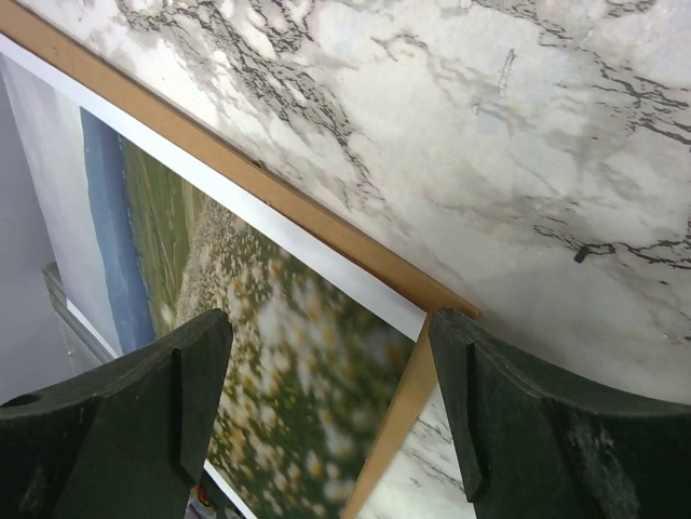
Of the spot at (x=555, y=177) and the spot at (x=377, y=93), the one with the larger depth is the spot at (x=377, y=93).
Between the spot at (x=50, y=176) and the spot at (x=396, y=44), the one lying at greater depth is the spot at (x=50, y=176).
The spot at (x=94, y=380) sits 0.085 meters from the camera.
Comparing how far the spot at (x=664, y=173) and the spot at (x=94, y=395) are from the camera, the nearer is the spot at (x=94, y=395).
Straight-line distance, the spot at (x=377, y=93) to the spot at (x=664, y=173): 0.084 meters.
